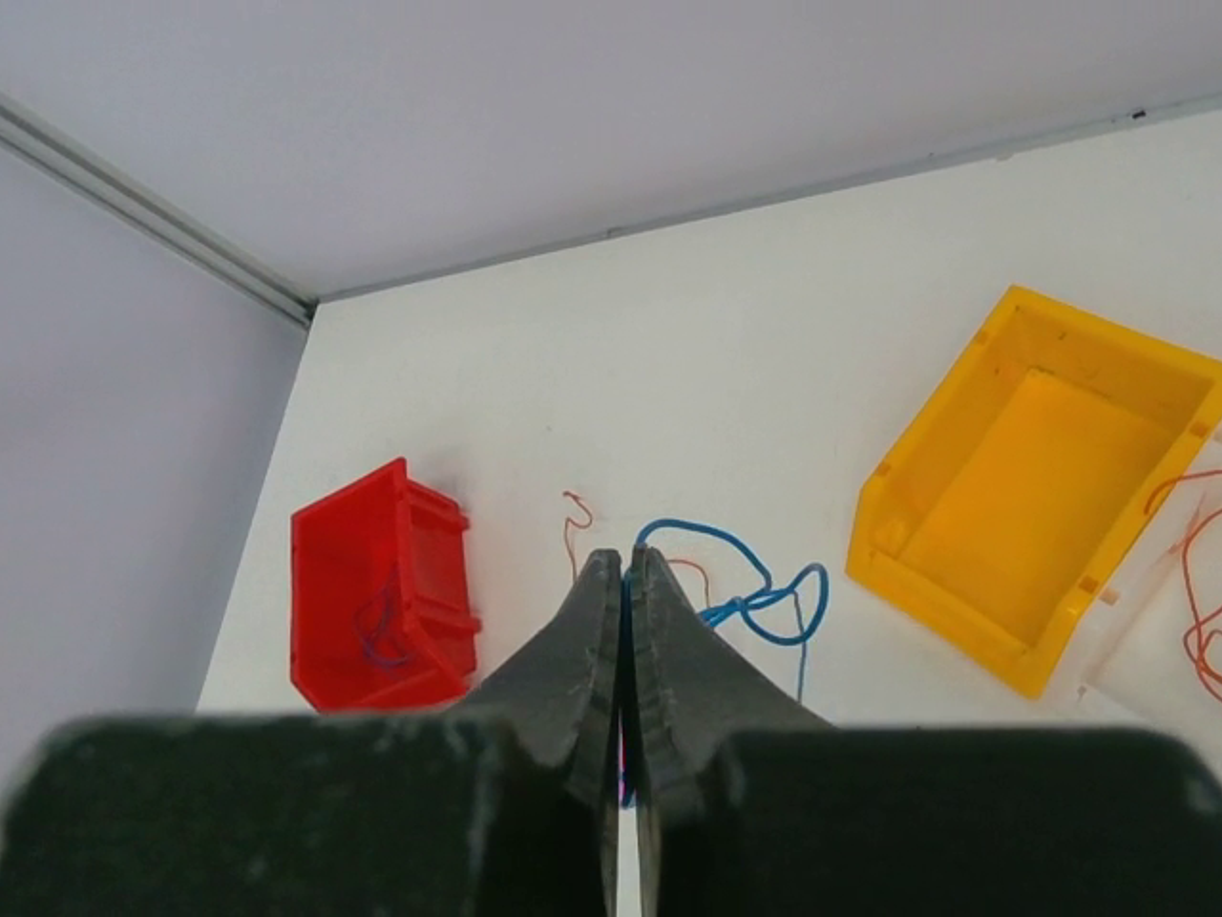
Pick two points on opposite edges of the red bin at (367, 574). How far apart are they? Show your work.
True size ≈ 13.4 cm
Edge pixels: (292, 586), (467, 581)
Size in the image = √((467 - 292)² + (586 - 581)²) = 175 px
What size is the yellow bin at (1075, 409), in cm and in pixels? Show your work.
True size ≈ 18.0 cm
Edge pixels: (929, 625), (1124, 328)
Size in the image = √((1124 - 929)² + (625 - 328)²) = 355 px
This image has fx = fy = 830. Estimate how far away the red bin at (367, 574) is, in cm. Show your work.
Distance from the camera = focal length × true size / size in the image = 830 × 13.4 / 175 = 63.6 cm
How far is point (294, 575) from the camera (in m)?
0.634
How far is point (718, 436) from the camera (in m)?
0.594
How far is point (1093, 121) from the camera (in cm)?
55.0
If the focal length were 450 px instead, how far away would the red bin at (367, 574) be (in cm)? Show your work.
Distance from the camera = focal length × true size / size in the image = 450 × 13.4 / 175 = 34.5 cm
